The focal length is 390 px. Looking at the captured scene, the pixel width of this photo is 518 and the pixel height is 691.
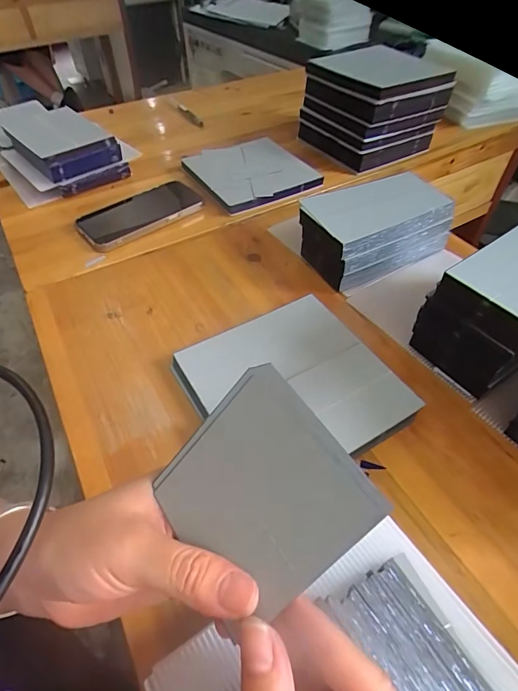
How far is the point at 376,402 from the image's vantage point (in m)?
0.31

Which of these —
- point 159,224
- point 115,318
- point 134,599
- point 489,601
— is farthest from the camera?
point 159,224

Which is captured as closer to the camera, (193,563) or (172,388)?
(193,563)

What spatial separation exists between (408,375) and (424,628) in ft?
0.65

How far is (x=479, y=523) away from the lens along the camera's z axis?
27.3cm

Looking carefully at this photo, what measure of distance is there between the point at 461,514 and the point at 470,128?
70.8cm

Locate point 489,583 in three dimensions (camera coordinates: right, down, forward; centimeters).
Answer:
(14.8, 15.3, 25.1)

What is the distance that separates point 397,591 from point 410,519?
0.231ft

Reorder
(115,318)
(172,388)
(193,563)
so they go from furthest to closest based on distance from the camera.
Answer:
(115,318) → (172,388) → (193,563)

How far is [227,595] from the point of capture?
150 millimetres

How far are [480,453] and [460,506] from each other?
5.0cm

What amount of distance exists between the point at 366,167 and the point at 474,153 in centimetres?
26.8

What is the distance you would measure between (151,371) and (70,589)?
212 mm

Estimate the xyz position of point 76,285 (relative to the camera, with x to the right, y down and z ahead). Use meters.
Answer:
(-0.205, -0.068, 0.442)

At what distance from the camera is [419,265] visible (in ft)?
1.51

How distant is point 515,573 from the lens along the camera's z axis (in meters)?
0.25

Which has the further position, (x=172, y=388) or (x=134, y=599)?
(x=172, y=388)

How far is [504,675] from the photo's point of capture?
19.8 cm

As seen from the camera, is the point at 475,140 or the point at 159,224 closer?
the point at 159,224

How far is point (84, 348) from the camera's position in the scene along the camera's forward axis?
1.276 feet

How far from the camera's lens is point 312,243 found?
0.43 meters

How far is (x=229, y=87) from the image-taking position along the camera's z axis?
850mm

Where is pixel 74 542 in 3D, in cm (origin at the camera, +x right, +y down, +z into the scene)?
(-8.0, 8.5, 17.0)
